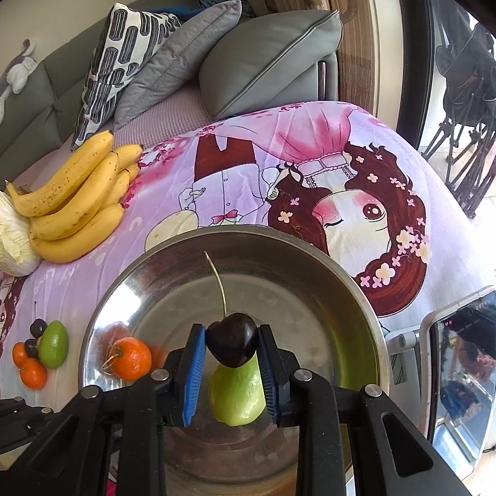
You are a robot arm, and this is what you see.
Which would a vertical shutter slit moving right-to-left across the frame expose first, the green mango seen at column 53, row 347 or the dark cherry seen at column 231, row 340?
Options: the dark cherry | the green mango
the dark cherry
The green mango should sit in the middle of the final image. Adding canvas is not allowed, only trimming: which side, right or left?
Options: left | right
right
